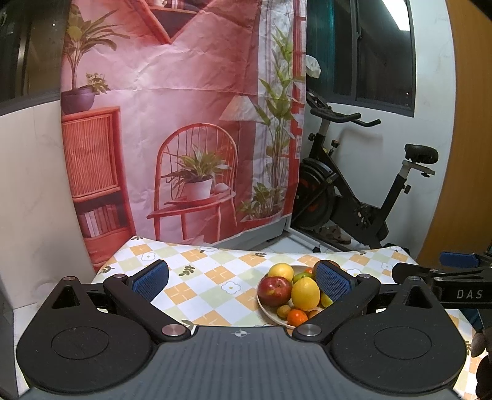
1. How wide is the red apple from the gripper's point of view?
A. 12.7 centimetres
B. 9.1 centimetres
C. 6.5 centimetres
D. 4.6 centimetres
C
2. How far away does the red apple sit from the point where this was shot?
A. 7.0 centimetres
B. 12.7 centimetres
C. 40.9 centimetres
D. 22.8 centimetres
C
